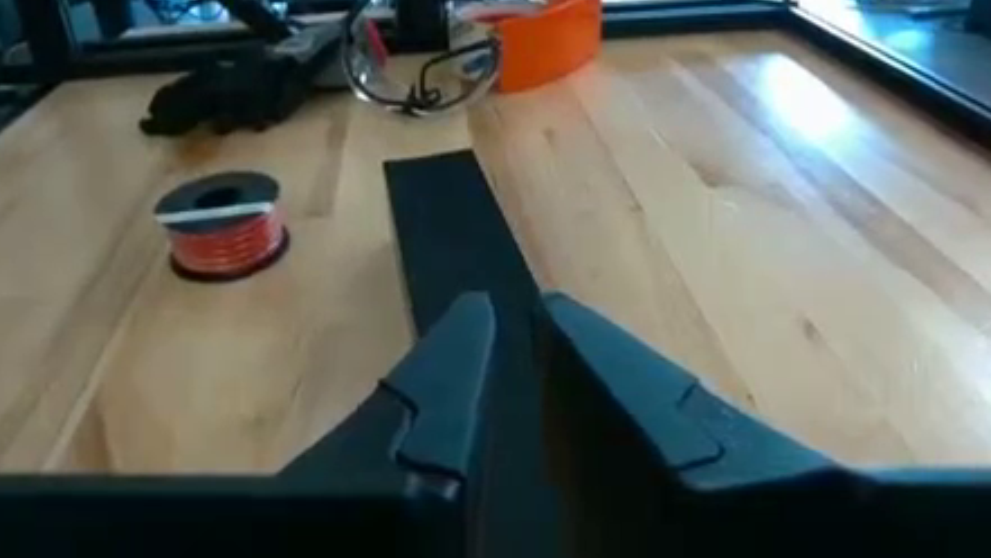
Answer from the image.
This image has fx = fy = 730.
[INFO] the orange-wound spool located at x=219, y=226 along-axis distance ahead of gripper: 26cm
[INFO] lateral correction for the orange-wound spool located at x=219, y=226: left
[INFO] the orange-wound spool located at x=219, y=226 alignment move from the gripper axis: left: 14cm, down: 9cm
